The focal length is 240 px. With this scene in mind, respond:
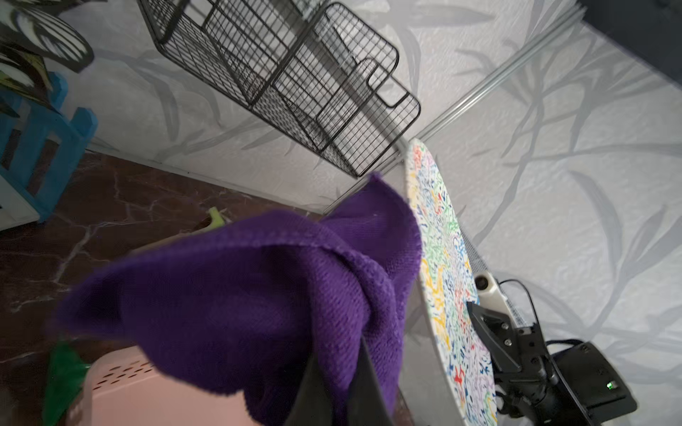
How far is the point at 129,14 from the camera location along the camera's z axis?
31.1cm

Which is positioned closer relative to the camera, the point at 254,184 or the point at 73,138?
the point at 73,138

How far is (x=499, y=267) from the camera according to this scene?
0.682 metres

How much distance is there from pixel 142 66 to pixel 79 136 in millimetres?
187

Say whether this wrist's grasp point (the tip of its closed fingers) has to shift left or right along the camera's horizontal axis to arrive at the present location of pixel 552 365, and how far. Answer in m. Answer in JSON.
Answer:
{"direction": "right", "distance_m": 0.241}

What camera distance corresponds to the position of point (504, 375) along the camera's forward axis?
0.917ft

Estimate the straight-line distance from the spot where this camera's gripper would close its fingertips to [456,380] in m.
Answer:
0.131

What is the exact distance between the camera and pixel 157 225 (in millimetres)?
398

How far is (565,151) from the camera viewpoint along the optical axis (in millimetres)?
641

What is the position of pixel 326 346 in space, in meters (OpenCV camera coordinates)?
(-0.004, 0.035, 0.066)

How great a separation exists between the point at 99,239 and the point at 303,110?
378 mm

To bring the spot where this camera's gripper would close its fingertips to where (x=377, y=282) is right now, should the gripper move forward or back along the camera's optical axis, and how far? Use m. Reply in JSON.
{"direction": "back", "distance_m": 0.017}

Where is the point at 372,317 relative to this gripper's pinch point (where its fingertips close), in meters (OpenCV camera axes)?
(0.011, -0.017, -0.014)

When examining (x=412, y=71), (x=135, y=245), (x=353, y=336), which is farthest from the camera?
(x=412, y=71)

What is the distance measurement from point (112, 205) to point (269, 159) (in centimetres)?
33.2

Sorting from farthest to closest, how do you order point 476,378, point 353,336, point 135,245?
point 135,245
point 476,378
point 353,336

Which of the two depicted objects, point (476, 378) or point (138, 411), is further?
point (138, 411)

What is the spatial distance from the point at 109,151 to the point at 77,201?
0.380 feet

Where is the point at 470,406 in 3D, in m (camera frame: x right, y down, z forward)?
(0.098, 0.137, 0.179)

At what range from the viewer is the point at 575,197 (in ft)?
2.030

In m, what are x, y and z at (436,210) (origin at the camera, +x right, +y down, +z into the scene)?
(0.103, -0.001, 0.255)

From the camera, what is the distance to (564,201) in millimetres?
628

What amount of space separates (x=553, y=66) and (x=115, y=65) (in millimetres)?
1011

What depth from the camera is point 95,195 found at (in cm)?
34.9

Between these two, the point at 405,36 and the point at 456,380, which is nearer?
the point at 456,380

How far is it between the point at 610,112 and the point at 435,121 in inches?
16.54

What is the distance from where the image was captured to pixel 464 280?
0.293m
